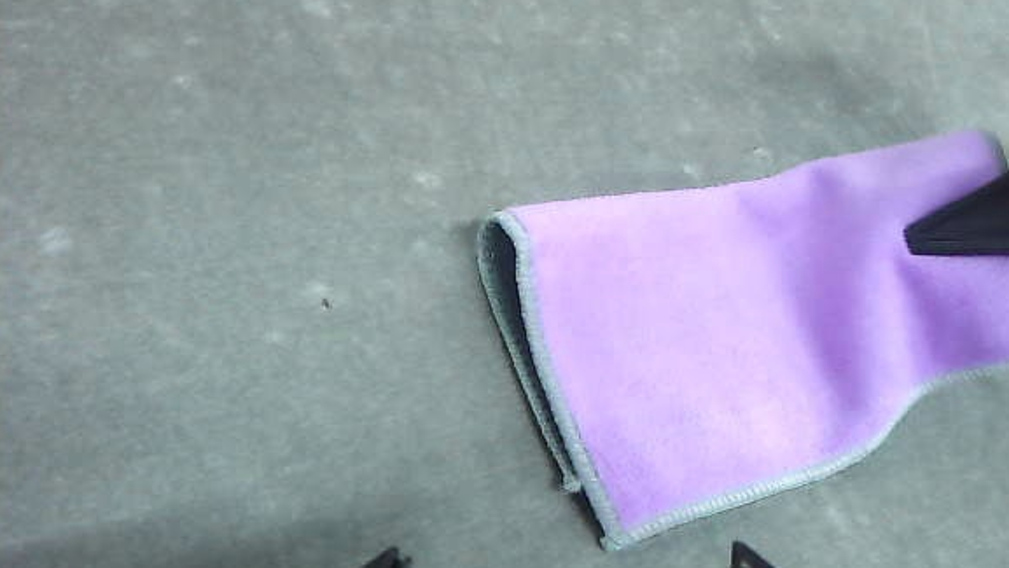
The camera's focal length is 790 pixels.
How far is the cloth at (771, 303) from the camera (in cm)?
34.1
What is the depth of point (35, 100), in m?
0.264
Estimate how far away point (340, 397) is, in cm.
25.9
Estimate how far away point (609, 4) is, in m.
0.400
